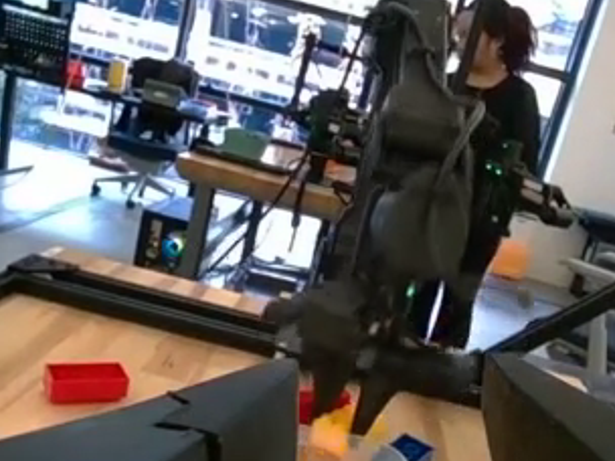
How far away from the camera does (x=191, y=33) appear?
437.5cm

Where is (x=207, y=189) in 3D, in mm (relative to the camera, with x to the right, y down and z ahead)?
(-313, -128, 2092)

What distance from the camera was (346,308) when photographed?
0.48m

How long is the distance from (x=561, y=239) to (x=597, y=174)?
487 mm

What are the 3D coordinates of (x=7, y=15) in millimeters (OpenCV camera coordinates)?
(-1788, -1279, 4038)

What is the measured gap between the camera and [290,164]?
2244 mm

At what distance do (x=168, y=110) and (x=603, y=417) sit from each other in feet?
12.70

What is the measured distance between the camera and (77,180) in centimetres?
467.5

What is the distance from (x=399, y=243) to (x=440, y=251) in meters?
0.03

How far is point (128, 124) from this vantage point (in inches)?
154.74

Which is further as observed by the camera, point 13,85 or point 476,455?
point 13,85

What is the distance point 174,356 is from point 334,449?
237mm

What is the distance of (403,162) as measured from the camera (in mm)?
513

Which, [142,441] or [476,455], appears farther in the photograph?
[476,455]

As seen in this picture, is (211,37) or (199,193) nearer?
(199,193)

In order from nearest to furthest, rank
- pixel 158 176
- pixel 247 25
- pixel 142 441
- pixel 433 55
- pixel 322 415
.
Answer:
pixel 142 441 < pixel 322 415 < pixel 433 55 < pixel 158 176 < pixel 247 25

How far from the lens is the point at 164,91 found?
381.5 cm

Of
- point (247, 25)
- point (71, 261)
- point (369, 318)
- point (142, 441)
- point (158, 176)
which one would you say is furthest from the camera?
point (247, 25)

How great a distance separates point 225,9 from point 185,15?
26.7cm

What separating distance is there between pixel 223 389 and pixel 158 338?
663 millimetres

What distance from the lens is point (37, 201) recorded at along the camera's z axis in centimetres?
408.9

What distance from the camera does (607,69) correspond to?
4.15 meters

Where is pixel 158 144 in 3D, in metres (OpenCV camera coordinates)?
(-0.859, -0.493, 3.877)
